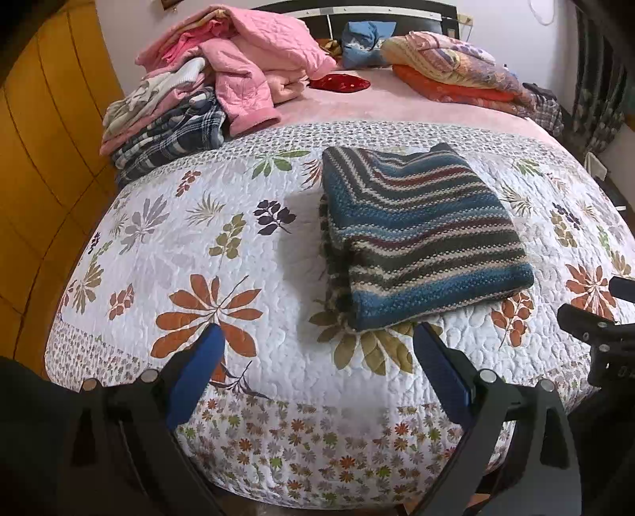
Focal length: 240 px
How far are the striped knit sweater at (421, 234) and the leaf-print quilt at (206, 246) from each other (inches)? Answer in a sentence.
Answer:
The striped knit sweater at (421, 234) and the leaf-print quilt at (206, 246) sit about 13.6 inches from each other.
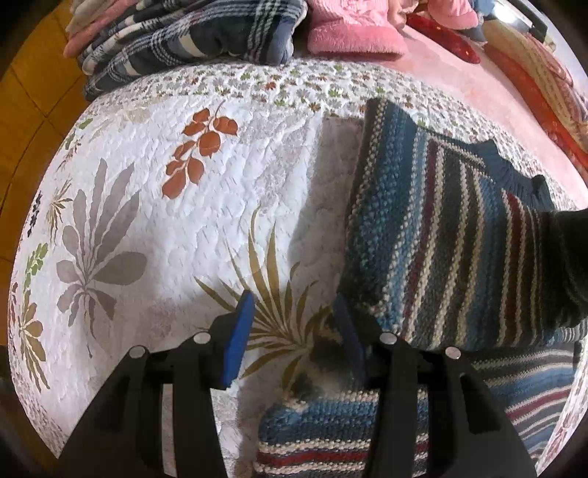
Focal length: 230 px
How far are the striped knitted sweater at (434, 235) and the floral quilted bedspread at (228, 205) from each other (inches)? Answer in a sentence.
Answer:
The striped knitted sweater at (434, 235) and the floral quilted bedspread at (228, 205) sit about 5.8 inches from each other.
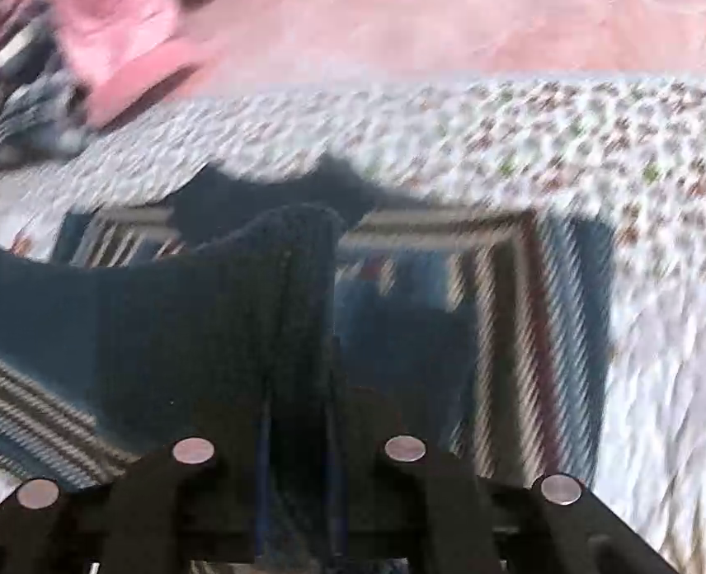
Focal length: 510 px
How far are the spot at (534, 1) and the spot at (579, 508) from each other (inches)? Answer in a sentence.
Answer:
The spot at (534, 1) and the spot at (579, 508) sit about 17.3 inches from each other.
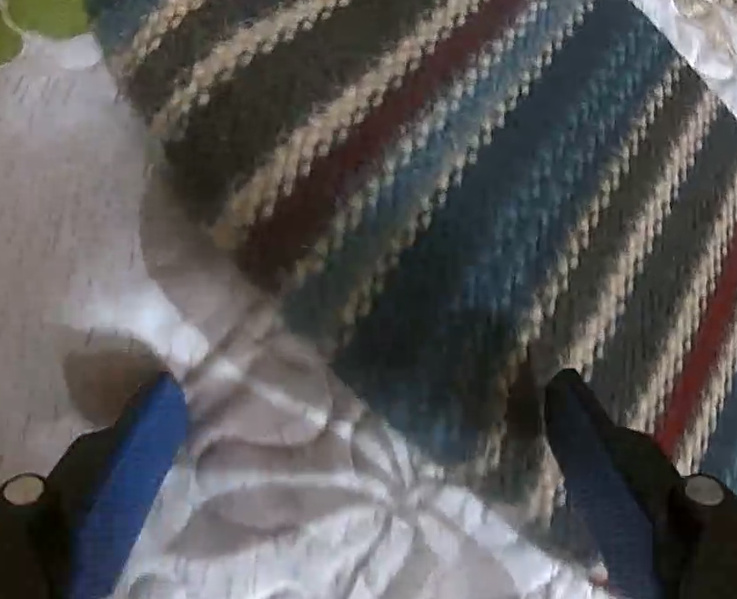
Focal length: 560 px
How far are the spot at (186, 171) and the spot at (403, 117) from each other (inches)? Answer in a sentence.
Answer:
The spot at (186, 171) and the spot at (403, 117) sit about 2.0 inches from each other.
